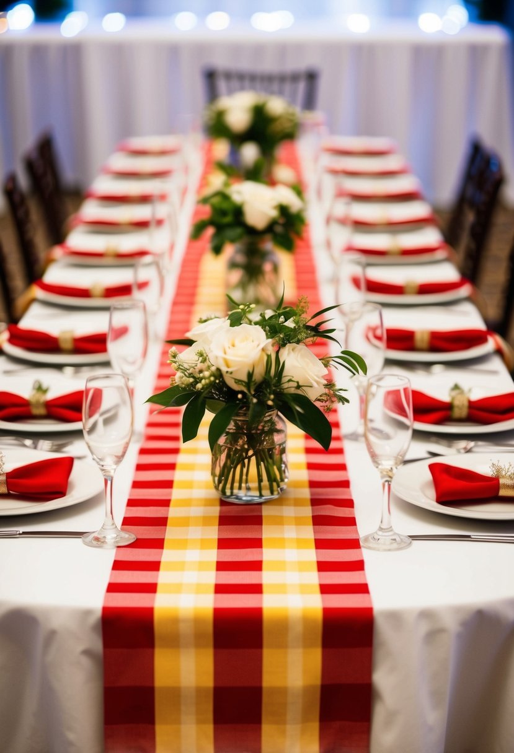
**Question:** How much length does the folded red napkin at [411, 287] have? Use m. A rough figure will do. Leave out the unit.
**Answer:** 0.2

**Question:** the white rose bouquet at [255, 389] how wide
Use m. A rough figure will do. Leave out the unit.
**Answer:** 0.3

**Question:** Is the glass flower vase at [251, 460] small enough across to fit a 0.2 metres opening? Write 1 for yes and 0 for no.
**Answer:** 1

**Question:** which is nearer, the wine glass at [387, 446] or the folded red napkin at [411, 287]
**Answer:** wine glass

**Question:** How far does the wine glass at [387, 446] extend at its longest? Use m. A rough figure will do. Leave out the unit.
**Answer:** 0.2

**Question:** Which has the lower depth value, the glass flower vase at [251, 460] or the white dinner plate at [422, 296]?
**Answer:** glass flower vase

